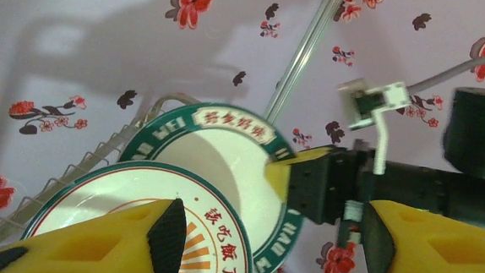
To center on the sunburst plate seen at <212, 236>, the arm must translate left.
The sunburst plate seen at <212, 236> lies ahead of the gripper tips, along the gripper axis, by 113 millimetres.
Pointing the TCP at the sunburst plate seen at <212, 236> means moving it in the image down.
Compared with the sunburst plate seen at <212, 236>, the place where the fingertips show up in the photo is higher.
